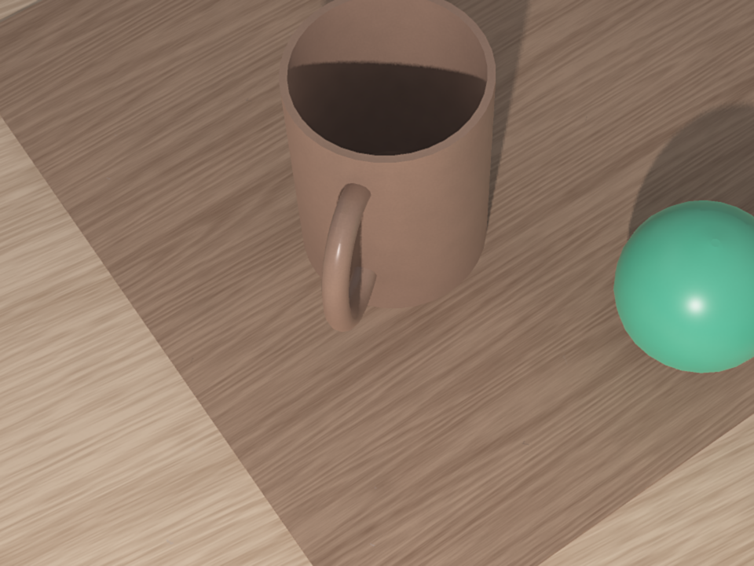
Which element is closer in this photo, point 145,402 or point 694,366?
point 694,366

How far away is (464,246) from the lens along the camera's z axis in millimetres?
583

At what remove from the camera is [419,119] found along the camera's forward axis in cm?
61.2

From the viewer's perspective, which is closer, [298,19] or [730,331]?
[730,331]

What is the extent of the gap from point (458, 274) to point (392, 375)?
0.164ft

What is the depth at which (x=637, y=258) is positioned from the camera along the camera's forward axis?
54.9cm

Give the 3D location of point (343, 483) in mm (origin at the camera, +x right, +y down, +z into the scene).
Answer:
(-13, 78, 566)

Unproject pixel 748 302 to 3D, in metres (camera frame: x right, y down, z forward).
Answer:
(0.136, 0.007, 0.533)

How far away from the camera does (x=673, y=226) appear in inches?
21.44

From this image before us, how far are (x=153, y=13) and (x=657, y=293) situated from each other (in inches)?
11.21

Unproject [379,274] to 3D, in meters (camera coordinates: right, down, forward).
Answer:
(0.001, -0.003, 0.578)

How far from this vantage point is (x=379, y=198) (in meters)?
0.528

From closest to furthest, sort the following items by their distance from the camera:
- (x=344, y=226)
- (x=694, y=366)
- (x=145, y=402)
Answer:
1. (x=344, y=226)
2. (x=694, y=366)
3. (x=145, y=402)

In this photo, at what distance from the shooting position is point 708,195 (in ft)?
2.046

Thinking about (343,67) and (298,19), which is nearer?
(343,67)

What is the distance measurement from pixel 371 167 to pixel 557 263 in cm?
13.0

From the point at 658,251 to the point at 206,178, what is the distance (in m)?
0.206

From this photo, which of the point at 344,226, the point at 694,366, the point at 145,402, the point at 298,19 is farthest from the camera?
the point at 298,19

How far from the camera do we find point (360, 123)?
2.011 ft

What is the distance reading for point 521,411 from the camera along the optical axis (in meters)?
0.578

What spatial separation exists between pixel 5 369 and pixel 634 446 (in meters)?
0.256

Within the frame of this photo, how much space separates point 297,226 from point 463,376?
100 millimetres

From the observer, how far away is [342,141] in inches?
24.30
